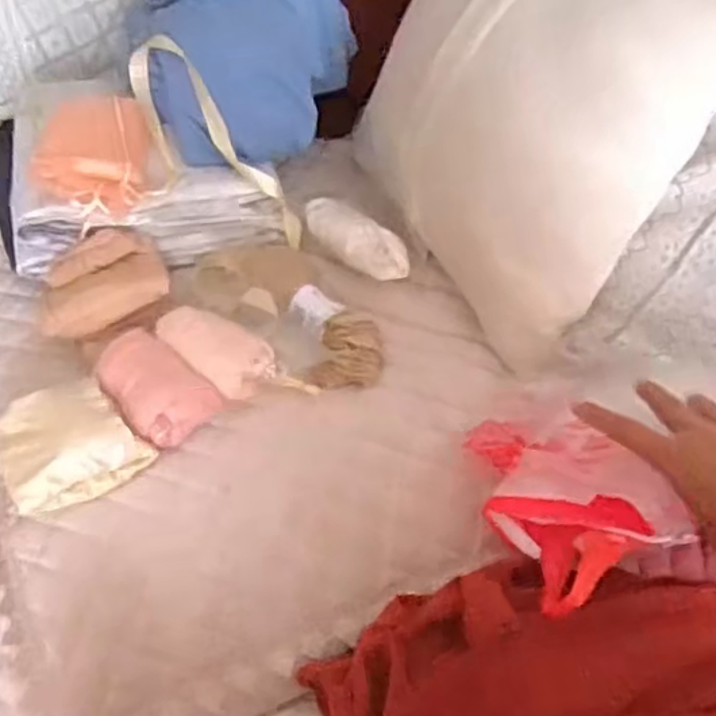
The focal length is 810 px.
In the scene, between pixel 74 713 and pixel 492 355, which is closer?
pixel 74 713

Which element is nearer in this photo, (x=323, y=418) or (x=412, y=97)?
(x=323, y=418)

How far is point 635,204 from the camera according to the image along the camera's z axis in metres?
0.683

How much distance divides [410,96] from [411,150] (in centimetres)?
5.4

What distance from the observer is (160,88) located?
84.2cm

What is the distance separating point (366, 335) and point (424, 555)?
19.4 cm

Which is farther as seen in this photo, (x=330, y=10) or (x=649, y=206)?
(x=330, y=10)

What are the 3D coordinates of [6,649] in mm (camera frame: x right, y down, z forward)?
(-255, 211, 582)

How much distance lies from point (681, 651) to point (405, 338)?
35.7 cm

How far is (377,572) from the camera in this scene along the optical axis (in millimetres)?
635

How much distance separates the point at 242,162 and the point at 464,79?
24.0 centimetres

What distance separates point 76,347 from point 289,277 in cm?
21.6

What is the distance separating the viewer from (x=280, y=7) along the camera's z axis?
34.03 inches

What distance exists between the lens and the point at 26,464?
2.083ft

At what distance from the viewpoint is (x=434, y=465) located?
0.667 metres

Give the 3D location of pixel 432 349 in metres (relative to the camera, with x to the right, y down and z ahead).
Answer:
(0.073, -0.009, 0.788)

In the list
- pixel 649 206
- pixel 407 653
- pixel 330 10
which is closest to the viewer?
pixel 407 653

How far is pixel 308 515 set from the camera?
643 millimetres

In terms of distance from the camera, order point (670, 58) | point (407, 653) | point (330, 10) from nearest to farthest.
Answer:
point (407, 653), point (670, 58), point (330, 10)

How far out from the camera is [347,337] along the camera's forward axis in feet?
2.292

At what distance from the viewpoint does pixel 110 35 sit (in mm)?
1094

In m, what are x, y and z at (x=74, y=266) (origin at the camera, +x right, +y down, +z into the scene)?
(-0.268, -0.086, 0.753)

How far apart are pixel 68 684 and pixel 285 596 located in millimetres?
163
